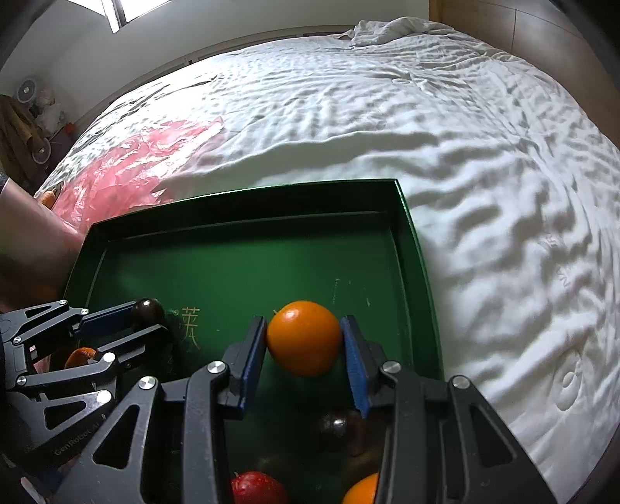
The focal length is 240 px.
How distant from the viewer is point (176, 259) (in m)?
0.175

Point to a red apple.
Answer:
[258,489]

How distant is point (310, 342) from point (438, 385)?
5.8 cm

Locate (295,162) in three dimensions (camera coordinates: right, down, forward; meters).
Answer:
(-0.008, -0.089, 0.206)

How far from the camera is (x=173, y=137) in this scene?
10.72 inches

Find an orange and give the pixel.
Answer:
[304,337]

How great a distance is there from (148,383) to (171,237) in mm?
154

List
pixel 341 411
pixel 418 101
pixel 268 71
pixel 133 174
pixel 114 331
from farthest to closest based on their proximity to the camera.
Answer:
pixel 268 71 > pixel 418 101 > pixel 133 174 > pixel 114 331 > pixel 341 411

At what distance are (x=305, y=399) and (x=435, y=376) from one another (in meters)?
0.070

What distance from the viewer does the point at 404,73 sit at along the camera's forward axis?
1.100ft

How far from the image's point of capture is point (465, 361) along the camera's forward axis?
0.353 feet

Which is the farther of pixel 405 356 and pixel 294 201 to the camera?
pixel 294 201

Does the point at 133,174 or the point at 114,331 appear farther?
the point at 133,174

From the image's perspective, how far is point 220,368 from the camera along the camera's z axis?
0.077 meters

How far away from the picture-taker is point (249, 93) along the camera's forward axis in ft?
1.128

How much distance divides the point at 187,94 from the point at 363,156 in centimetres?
53.3

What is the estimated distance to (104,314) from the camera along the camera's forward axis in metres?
0.117

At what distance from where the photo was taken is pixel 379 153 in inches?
7.96

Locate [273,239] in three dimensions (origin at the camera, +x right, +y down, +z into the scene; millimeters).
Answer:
(-22, -14, 173)
